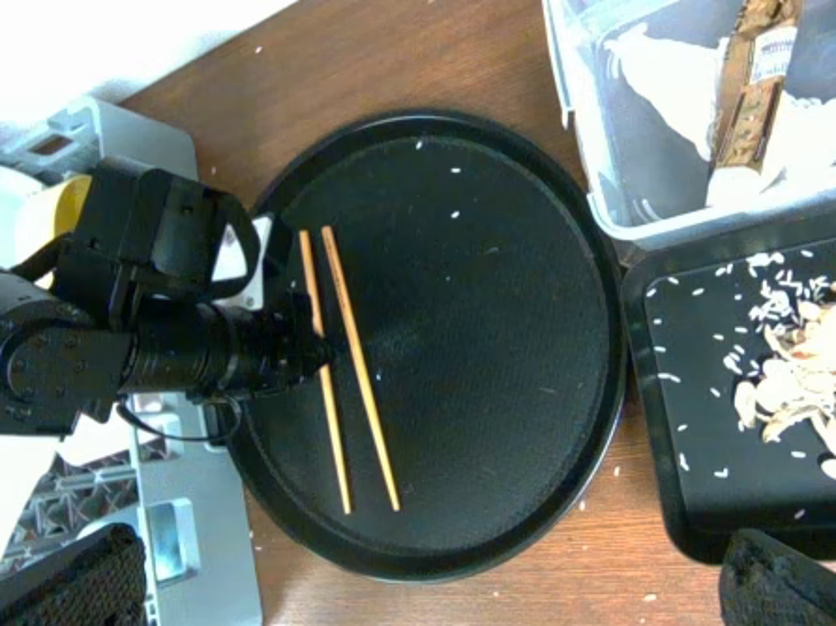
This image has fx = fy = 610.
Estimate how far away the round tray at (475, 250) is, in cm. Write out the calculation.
Physical size ≈ 35.0 cm
Edge pixels: (413, 579), (457, 115)
Size in pixels = √((457 - 413)² + (579 - 115)²) = 466 px
Depth = focal length × physical size / size in pixels = 610 × 35.0 / 466 = 45.8 cm
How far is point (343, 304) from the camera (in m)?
0.505
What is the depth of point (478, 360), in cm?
45.4
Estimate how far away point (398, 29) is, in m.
0.509
